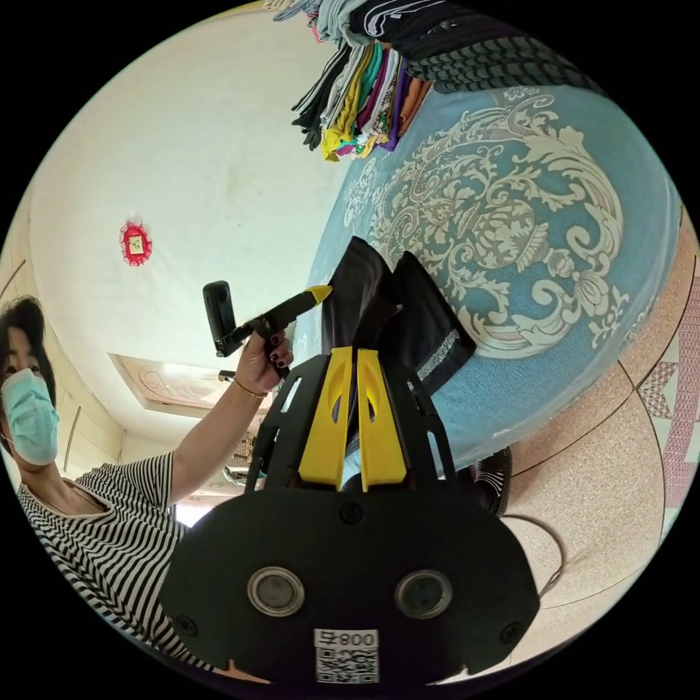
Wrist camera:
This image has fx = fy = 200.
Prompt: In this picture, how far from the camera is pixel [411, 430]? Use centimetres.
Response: 7.2 centimetres.

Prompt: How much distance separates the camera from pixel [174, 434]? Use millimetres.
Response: 2102 millimetres.

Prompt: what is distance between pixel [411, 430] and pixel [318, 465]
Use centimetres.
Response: 3.6 centimetres.

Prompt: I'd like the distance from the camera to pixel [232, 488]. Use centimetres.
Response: 205.8 centimetres.

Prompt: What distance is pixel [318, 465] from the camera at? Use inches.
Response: 2.4 inches.

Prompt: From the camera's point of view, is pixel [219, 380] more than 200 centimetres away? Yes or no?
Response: No.

